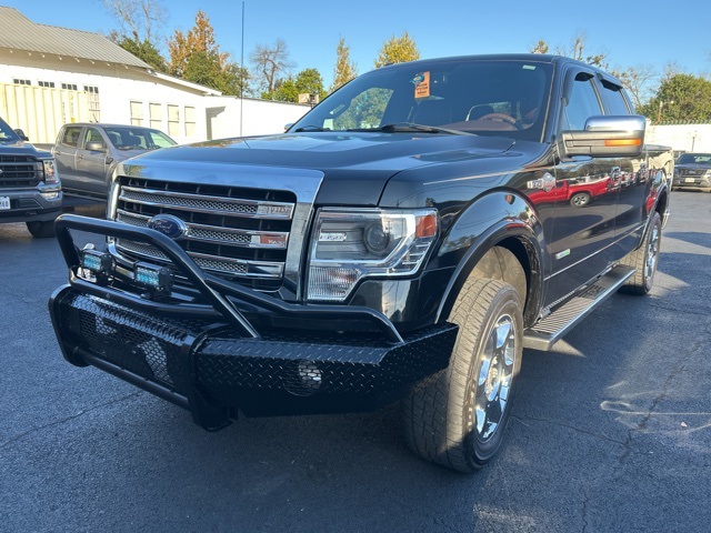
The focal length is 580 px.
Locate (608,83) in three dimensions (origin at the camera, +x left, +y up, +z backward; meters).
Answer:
(-2.07, 1.49, -4.74)

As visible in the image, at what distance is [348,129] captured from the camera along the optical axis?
12.1 ft

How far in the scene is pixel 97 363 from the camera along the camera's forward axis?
265 cm

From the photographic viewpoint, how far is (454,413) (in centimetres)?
245

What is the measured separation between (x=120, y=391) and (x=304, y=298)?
1.96 m

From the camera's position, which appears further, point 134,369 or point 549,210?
point 549,210

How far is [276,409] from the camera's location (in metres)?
2.20

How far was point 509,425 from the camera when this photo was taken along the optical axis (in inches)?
127

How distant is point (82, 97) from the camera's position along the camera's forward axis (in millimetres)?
18688

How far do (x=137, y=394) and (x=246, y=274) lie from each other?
5.54 feet

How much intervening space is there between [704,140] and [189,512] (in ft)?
123

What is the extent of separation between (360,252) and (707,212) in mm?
16270

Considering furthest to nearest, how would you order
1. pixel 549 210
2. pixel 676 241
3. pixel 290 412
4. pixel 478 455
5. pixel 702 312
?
1. pixel 676 241
2. pixel 702 312
3. pixel 549 210
4. pixel 478 455
5. pixel 290 412

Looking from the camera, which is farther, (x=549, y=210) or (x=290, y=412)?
(x=549, y=210)

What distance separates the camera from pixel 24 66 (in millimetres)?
19172

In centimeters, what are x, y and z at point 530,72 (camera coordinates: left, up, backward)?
(-109, 120, -361)

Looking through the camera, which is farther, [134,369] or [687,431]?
[687,431]

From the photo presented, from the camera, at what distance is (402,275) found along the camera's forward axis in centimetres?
214

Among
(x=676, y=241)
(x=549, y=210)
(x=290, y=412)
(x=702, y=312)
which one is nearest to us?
(x=290, y=412)

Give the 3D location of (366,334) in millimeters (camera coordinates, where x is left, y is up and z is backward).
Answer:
(-39, -255, -2164)

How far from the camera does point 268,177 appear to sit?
2.23m

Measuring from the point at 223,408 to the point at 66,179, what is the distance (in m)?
12.0

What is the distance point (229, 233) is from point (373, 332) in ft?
2.31
